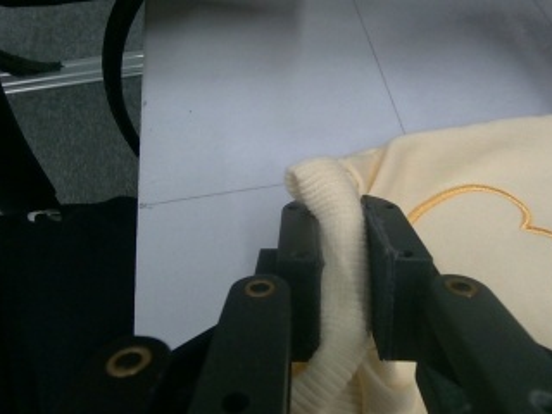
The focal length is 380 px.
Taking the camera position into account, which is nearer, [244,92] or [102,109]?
[244,92]

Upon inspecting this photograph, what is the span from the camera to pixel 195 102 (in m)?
0.167

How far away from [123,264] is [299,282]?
0.598 ft

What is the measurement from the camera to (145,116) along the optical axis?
0.165 metres

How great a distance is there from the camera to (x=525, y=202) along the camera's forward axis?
0.349 ft

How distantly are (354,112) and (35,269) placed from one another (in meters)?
0.201

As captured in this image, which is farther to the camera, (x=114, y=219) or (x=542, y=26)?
(x=114, y=219)

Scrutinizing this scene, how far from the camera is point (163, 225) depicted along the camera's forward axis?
0.141 metres

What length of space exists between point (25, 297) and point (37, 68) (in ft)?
3.539

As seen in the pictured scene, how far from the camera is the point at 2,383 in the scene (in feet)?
0.632

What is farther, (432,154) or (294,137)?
(294,137)

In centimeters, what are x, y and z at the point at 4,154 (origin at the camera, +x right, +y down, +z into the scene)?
(-20.6, -4.0, 29.8)

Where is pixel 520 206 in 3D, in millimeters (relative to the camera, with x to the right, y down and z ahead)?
(72, 0, 105)

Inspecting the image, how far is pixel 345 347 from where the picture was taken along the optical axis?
0.078 m

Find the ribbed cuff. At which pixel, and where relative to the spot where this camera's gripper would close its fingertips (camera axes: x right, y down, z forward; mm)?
(335, 259), offset (-3, 6, -25)

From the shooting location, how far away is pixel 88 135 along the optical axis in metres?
0.992

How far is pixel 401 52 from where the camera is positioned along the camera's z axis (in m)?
0.174

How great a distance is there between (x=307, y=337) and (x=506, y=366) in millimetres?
38
